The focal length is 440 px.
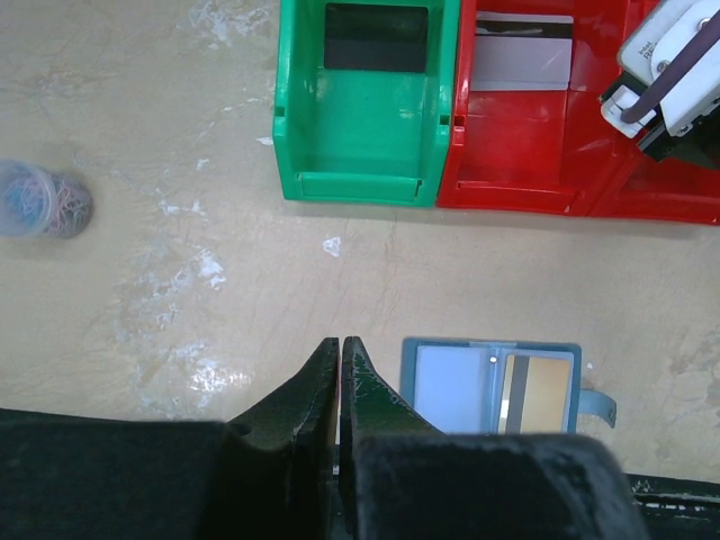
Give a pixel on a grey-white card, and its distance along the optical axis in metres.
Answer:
[521,65], 0.362 metres

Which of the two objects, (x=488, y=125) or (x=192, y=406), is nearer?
(x=488, y=125)

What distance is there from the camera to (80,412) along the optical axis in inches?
15.62

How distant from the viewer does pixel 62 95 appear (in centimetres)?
37.1

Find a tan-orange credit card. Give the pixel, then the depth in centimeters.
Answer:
[543,394], 38.2 centimeters

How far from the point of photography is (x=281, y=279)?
15.14 inches

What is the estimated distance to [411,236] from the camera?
38.0 cm

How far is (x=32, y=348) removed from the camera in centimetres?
39.2

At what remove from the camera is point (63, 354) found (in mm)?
392

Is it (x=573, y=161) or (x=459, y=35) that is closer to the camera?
(x=459, y=35)

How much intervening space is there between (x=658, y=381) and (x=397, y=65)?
0.362 metres

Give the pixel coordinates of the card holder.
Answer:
[492, 386]

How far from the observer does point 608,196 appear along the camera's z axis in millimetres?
326

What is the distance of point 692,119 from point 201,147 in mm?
345

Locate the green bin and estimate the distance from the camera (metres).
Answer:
[360, 124], 0.371 metres

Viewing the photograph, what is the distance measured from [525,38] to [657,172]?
0.152 m

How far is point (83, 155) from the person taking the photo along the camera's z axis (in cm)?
37.6

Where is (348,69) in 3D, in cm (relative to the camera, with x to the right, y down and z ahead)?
(-1.5, -17.2, 36.6)

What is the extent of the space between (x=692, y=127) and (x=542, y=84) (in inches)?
5.76

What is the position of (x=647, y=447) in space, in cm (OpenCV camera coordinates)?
(25.8, 15.9, 39.6)

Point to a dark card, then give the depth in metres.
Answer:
[376,37], 0.363 metres
